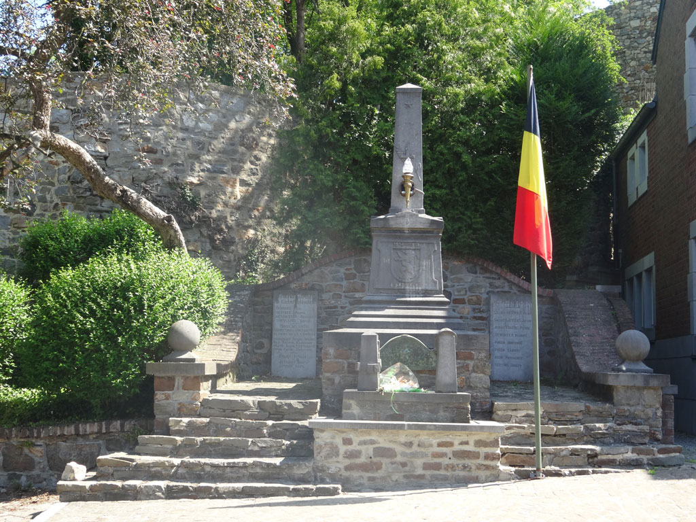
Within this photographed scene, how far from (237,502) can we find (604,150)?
997 cm

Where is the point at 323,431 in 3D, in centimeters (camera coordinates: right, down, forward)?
(-23, 164, 649)

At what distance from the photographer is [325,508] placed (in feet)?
18.7

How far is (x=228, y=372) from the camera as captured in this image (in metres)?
8.64

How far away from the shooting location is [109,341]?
7539 mm

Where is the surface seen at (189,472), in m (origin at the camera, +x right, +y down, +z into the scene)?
(-1.56, 2.07, 6.65)

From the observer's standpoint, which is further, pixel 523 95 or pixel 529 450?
pixel 523 95

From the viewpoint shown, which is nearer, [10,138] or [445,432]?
[445,432]

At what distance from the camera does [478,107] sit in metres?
12.2

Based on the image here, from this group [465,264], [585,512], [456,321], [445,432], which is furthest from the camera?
[465,264]

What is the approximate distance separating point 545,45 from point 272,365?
7.72 metres

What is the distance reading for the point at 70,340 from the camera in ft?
24.7

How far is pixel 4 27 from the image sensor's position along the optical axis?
867cm

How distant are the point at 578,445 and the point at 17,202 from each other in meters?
9.15

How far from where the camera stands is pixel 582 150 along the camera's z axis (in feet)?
40.3

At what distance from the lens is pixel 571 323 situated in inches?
389

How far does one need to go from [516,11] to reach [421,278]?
878 centimetres

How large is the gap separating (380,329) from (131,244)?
15.6ft

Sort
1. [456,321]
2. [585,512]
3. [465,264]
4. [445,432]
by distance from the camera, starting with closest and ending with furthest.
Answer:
[585,512]
[445,432]
[456,321]
[465,264]

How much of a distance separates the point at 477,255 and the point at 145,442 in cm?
673

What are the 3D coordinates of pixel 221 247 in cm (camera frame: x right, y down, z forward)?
(-233, -25, 1255)

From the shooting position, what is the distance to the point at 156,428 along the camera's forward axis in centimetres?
727

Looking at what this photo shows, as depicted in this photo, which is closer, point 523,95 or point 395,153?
point 395,153
